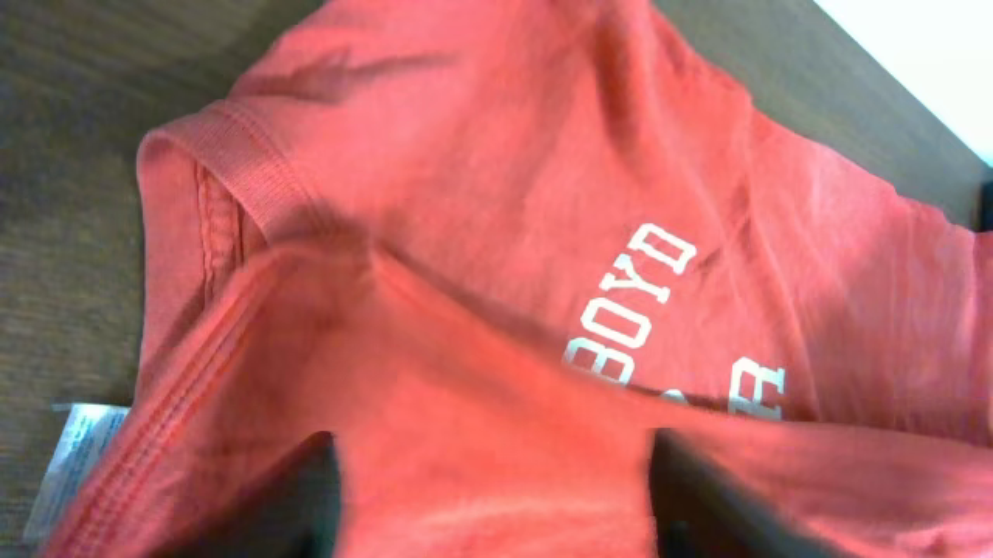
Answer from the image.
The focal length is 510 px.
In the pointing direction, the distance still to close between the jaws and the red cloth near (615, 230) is 6.2 inches.
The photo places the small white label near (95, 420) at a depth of 5.4 inches.
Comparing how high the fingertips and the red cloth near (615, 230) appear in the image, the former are lower.
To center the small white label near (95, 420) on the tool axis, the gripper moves 4.3 inches to the left and 0.9 inches down.
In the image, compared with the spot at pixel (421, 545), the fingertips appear higher.
